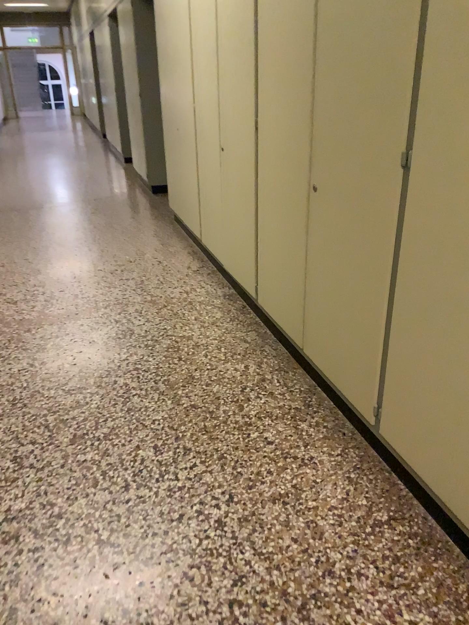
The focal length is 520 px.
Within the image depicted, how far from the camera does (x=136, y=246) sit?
452 cm

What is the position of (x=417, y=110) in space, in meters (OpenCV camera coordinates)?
(0.52, -0.56, 1.47)

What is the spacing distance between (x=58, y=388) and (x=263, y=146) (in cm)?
159

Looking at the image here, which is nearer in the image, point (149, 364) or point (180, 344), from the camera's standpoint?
point (149, 364)

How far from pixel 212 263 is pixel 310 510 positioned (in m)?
2.55

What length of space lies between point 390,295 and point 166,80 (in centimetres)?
379

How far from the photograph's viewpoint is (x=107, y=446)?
2154 mm

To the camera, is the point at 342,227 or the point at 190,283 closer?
the point at 342,227

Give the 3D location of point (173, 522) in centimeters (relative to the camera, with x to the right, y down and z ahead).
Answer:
(-21, 75, 178)

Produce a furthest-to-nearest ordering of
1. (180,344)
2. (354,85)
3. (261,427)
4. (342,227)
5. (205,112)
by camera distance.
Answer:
(205,112)
(180,344)
(261,427)
(342,227)
(354,85)

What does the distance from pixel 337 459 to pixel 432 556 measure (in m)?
0.50

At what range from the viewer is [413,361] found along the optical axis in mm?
1672

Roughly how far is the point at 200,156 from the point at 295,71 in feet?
5.53

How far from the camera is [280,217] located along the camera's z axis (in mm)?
2570

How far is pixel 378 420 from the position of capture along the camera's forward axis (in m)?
1.95

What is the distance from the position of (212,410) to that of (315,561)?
2.91 ft

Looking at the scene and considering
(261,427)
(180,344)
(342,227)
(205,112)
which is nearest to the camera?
(342,227)

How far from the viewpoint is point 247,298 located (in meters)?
3.40

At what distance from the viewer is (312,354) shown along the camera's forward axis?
8.05 feet

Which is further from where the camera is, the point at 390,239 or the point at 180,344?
the point at 180,344

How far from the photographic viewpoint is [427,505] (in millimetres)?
1744

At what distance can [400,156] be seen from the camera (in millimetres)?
1565

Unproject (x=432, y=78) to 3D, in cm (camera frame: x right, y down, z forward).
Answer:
(54, -61, 140)
